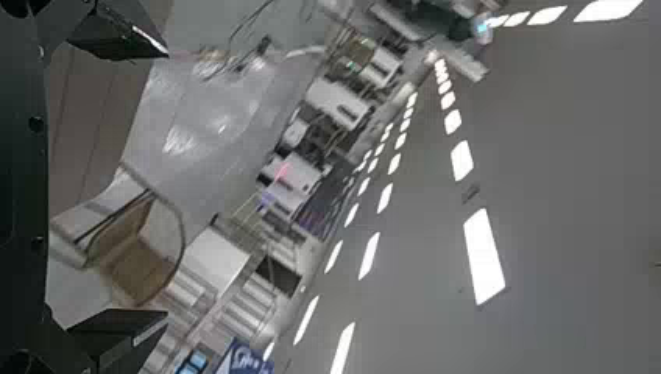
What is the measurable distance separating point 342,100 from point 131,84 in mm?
5105

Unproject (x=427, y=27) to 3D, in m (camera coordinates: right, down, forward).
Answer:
(0.499, -0.862, 1.767)

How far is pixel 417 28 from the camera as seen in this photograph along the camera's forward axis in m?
1.796

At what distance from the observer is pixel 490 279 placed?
2.592 m

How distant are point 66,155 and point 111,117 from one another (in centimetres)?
10.1

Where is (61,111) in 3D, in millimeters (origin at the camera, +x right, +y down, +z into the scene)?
(-426, -125, 527)

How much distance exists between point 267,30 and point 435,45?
1.514 m

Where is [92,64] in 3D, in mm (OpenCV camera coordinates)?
(-374, -198, 523)

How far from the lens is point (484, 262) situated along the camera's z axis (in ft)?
9.089

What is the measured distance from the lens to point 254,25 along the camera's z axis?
258.7 cm

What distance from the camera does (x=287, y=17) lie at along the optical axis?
2.922 metres

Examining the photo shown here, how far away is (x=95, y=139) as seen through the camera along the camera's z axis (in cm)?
64.0

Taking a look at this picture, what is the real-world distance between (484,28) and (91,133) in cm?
178.2

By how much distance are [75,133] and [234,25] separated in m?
2.094

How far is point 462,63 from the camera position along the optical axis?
6.400 feet

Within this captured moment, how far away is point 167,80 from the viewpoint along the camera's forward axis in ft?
6.948

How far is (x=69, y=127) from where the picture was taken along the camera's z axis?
56.3cm
